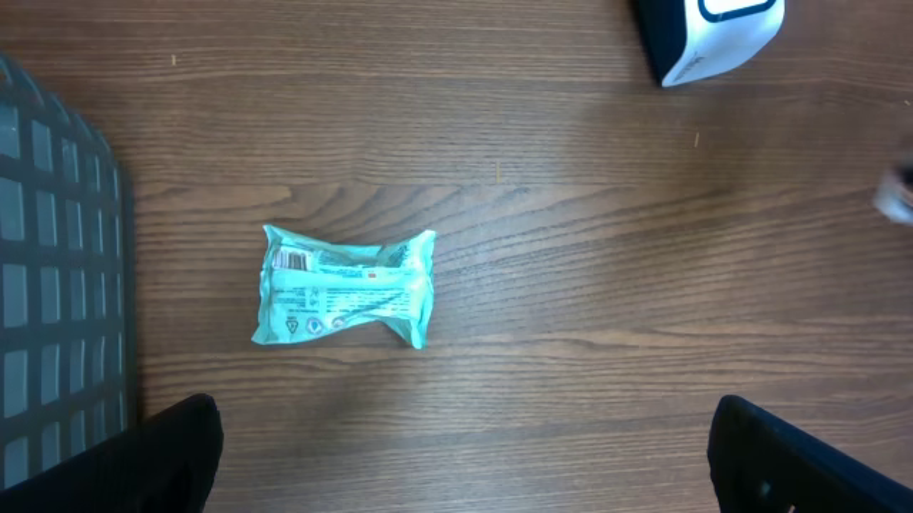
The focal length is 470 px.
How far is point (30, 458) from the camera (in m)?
0.195
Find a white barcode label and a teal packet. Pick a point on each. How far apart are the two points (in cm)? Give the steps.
White barcode label: pixel (290, 258), depth ~ 32.1 cm
Teal packet: pixel (334, 287), depth ~ 31.9 cm
Offset in the image plane ~ 3.7 cm
Depth offset = 32.1 - 31.9 = 0.2 cm
Distance = sqrt(offset in the image plane**2 + depth offset**2) = sqrt(3.7**2 + 0.2**2) = 3.7 cm
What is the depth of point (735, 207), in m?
0.409
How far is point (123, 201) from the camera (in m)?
0.309
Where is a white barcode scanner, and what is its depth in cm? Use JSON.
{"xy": [705, 34], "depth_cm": 34.7}
